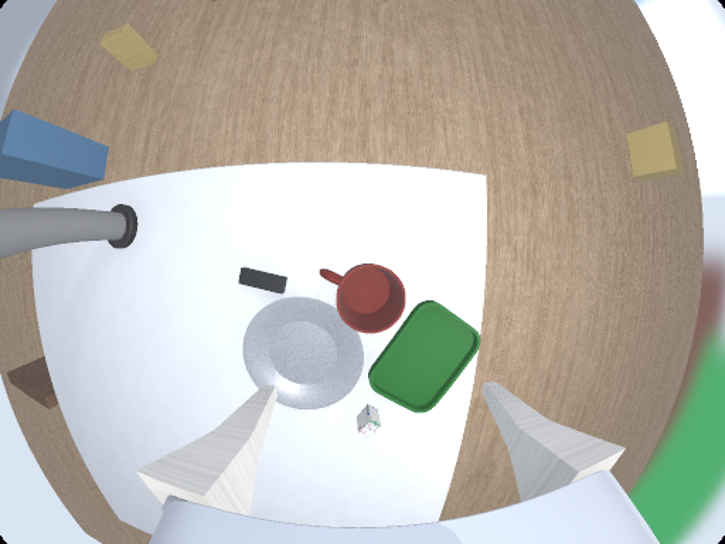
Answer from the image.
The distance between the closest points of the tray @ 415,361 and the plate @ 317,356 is 15 mm.
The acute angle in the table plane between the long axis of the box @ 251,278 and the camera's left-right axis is 13°.
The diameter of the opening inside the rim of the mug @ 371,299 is 88 mm.
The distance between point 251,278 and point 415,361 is 321 mm.
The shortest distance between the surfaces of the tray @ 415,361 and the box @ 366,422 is 36 mm.
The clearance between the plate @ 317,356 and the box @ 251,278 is 7 mm.
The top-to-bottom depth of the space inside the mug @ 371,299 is 88 mm.
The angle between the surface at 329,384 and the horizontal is 19°.
